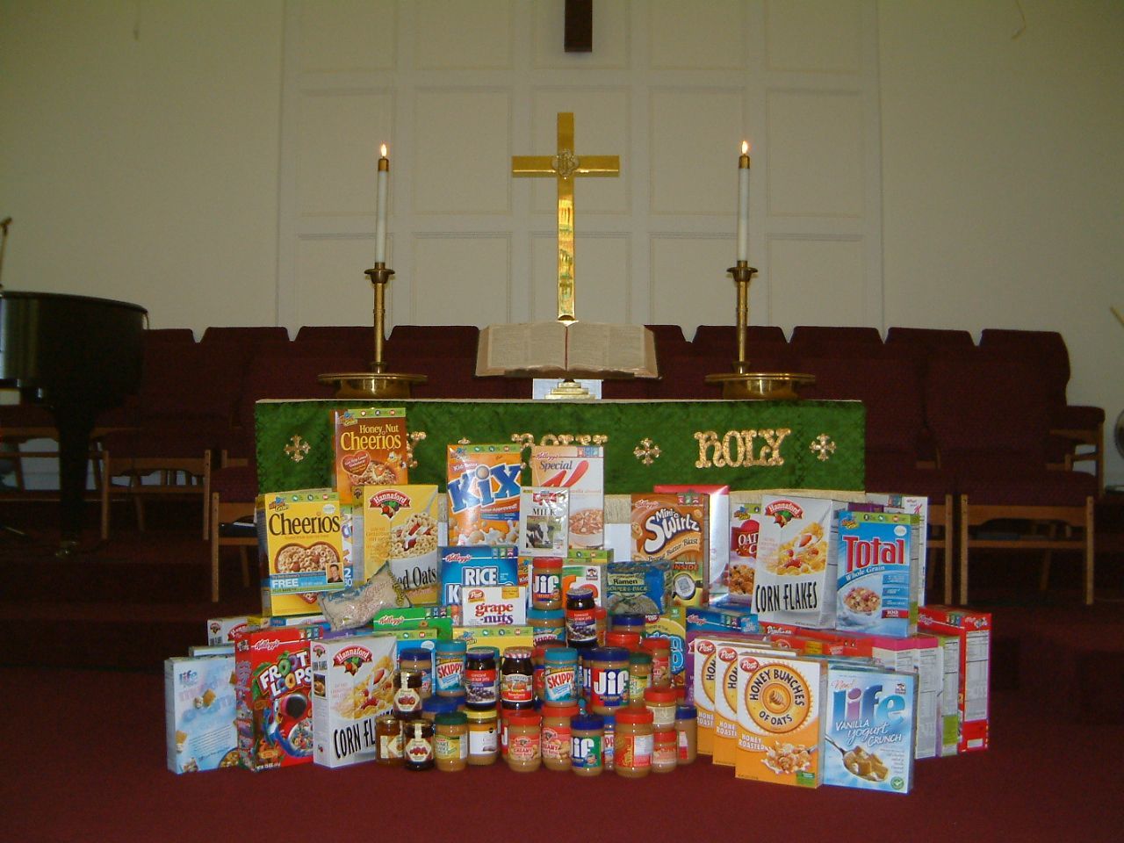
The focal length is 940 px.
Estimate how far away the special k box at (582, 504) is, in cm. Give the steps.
Endpoints: (571, 445), (571, 548)
Physical size: about 27.4 cm
Size in the image = 548 - 445 = 103 px
Depth = focal length * physical size / size in the image = 940 * 27.4 / 103 = 250.1 cm
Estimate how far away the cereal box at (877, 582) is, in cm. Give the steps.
Endpoints: (877, 512), (877, 635)
Physical size: about 30.4 cm
Size in the image = 635 - 512 = 123 px
Depth = focal length * physical size / size in the image = 940 * 30.4 / 123 = 232.3 cm
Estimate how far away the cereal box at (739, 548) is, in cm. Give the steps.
Endpoints: (750, 503), (731, 605)
Physical size: about 28.3 cm
Size in the image = sqrt((750 - 731)^2 + (605 - 503)^2) = 104 px
Depth = focal length * physical size / size in the image = 940 * 28.3 / 104 = 255.8 cm
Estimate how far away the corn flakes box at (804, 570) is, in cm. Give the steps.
Endpoints: (804, 496), (792, 625)
Physical size: about 33.1 cm
Size in the image = sqrt((804 - 792)^2 + (625 - 496)^2) = 130 px
Depth = focal length * physical size / size in the image = 940 * 33.1 / 130 = 239.3 cm
